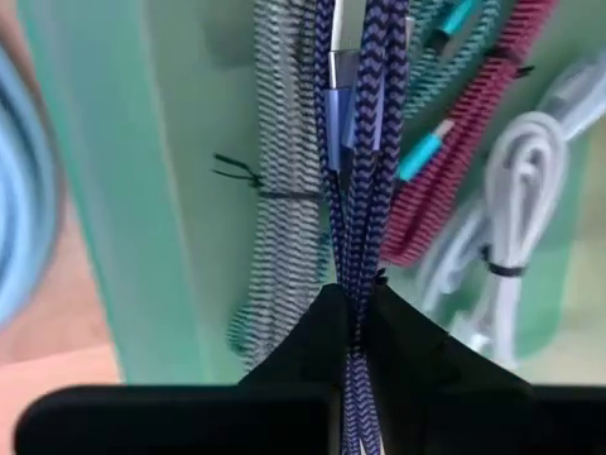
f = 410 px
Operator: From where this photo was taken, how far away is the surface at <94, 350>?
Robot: 16.3 centimetres
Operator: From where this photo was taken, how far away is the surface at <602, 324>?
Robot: 20.4 centimetres
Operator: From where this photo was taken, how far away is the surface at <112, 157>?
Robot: 14.0 centimetres
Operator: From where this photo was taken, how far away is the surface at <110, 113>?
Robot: 13.5 centimetres
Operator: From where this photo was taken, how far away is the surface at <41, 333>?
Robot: 15.7 centimetres
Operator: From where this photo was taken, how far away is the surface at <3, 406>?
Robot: 16.5 centimetres
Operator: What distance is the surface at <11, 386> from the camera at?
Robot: 16.2 centimetres
